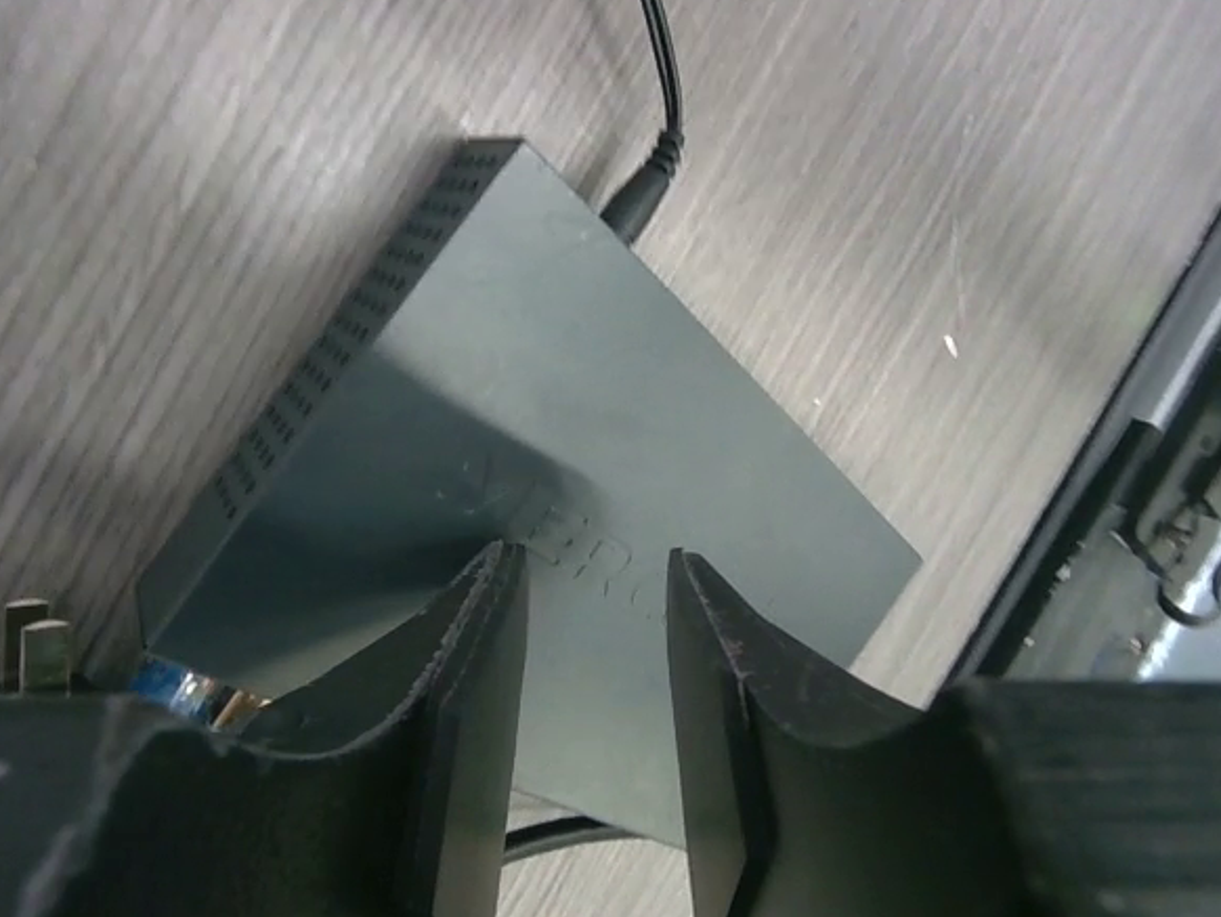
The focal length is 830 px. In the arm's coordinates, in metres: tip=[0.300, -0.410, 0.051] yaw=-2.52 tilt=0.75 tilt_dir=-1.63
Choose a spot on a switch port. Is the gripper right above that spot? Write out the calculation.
Switch port: pixel (185, 689)
Going straight down, the gripper lands at: (560, 538)
Offset right in the picture: about -0.067 m
Offset up in the picture: about -0.018 m
Picture right, in the arm's axes = (cos(yaw), sin(yaw)) = (cos(-2.52), sin(-2.52)) = (-0.813, -0.582)
Picture up, in the arm's axes = (-sin(yaw), cos(yaw)) = (0.582, -0.813)
Move = offset right * picture right + offset up * picture up = -0.067 * (-0.813, -0.582) + (-0.018) * (0.582, -0.813) = (0.044, 0.054) m
New position = tip + move = (0.300, -0.410) + (0.044, 0.054) = (0.344, -0.356) m
Distance to move = sqrt(0.044^2 + 0.054^2) = 0.070 m
Lined up (within 0.02 m)? 0.070 >= 0.02, so no
